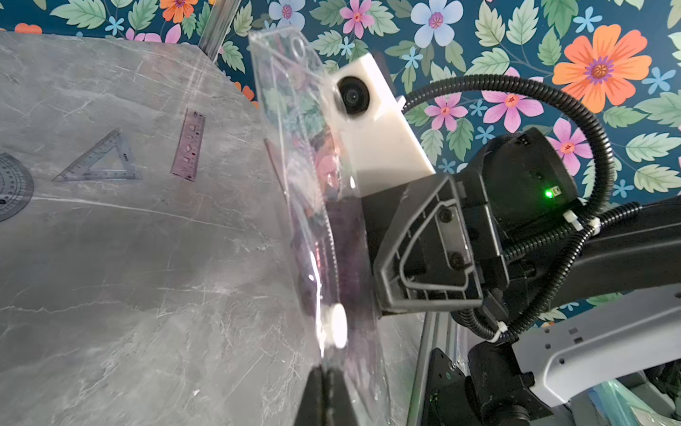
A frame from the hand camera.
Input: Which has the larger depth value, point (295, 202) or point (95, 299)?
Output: point (95, 299)
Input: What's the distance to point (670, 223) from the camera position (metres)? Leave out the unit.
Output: 0.223
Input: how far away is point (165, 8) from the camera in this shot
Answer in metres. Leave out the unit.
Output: 0.569
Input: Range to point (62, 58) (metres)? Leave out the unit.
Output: 0.417
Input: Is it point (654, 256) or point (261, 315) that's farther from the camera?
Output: point (261, 315)
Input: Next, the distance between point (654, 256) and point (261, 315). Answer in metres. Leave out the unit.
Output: 0.360
